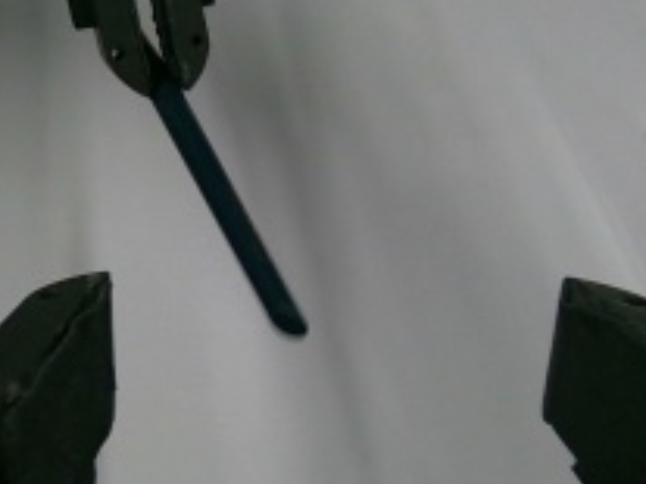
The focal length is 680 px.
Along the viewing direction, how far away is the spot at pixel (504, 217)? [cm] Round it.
28 centimetres.
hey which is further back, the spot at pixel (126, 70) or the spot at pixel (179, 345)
The spot at pixel (179, 345).
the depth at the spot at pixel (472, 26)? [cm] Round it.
34 centimetres.
